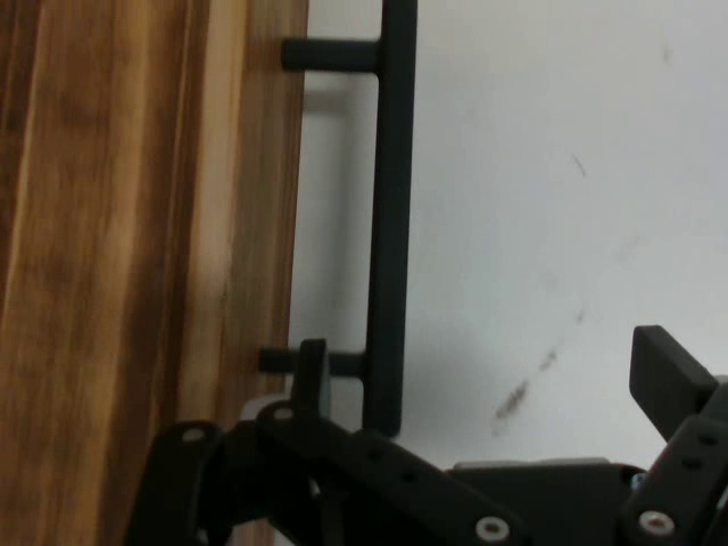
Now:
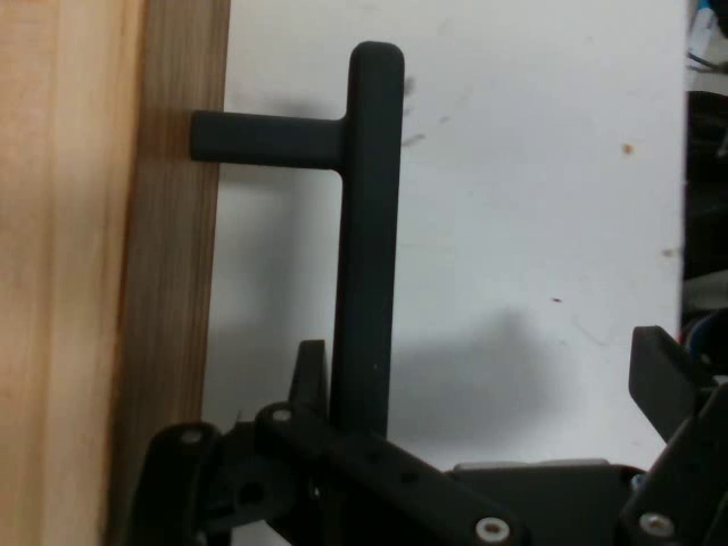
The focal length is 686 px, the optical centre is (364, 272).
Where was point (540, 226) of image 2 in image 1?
out of view
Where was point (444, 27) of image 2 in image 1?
out of view
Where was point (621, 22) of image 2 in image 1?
out of view
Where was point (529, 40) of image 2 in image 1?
out of view
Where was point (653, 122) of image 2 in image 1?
out of view
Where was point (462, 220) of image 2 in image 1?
out of view
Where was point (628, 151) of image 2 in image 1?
out of view
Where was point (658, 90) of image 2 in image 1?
out of view
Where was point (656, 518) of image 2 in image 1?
on the gripper
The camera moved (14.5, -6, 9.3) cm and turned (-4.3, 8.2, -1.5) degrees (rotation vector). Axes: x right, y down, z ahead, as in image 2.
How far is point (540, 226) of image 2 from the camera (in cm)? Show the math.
In image 1: out of view, so can't triangulate
Depth ≈ 25.1 cm
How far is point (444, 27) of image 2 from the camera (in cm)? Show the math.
In image 1: out of view, so can't triangulate
Depth ≈ 25.4 cm
